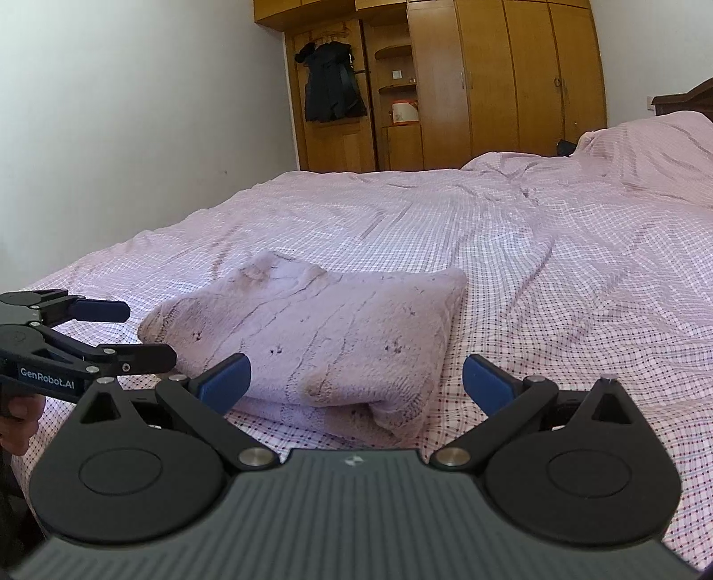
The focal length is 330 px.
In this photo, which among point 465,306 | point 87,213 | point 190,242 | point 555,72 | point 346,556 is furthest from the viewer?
point 555,72

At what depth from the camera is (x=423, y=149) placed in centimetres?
275.7

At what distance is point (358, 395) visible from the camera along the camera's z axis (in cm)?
18.5

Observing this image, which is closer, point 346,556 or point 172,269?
point 346,556

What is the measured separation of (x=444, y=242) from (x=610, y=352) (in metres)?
0.390

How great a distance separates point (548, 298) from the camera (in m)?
0.375

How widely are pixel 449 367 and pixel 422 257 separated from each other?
28.6cm

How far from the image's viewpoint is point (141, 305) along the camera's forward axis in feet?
1.565

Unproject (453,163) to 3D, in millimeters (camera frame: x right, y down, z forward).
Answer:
(864, -991, 2716)

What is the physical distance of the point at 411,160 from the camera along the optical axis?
2928mm

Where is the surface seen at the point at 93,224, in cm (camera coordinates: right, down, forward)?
(-154.5, -30.6, 149.7)

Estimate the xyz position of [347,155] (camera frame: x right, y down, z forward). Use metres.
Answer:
(-0.079, -1.340, 3.522)

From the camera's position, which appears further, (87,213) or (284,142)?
(284,142)

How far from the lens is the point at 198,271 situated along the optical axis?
591 millimetres

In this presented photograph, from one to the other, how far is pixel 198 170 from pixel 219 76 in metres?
0.931

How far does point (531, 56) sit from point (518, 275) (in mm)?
2861

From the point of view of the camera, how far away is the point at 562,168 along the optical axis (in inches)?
44.45

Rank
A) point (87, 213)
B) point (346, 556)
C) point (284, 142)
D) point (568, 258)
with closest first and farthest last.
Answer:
point (346, 556) < point (568, 258) < point (87, 213) < point (284, 142)

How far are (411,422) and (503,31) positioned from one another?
3172 mm

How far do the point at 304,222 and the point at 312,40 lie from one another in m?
3.447

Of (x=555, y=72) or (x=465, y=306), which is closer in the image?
(x=465, y=306)

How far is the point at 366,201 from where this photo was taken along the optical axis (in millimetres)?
1001

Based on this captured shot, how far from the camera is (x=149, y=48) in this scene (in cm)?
159.7
